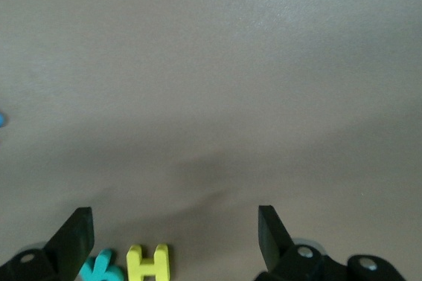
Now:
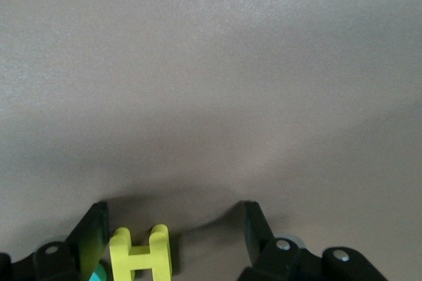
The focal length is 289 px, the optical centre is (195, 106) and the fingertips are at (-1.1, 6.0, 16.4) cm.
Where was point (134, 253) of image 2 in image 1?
[144, 263]
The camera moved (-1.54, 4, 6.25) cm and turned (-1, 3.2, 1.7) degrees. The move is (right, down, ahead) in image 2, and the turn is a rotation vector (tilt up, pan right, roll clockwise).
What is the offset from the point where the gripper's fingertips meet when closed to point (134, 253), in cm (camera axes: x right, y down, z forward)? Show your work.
Match in image 1: (144, 263)
Lens distortion: small, but the shift is too small to rely on once the turn is undone
Depth ≈ 14.7 cm
Right of the camera = (x - centre x) · depth / focal length = (134 - 195) · 14.7 / 289 = -3.1 cm
Down from the camera = (y - centre y) · depth / focal length = (253 - 106) · 14.7 / 289 = 7.5 cm
Offset = (right, down, depth) - fingertips = (-3.1, 7.5, 14.7) - (-1.1, 6.0, 16.4) = (-2.0, 1.5, -1.7) cm
If I closed now, would that point be between the fingertips? maybe
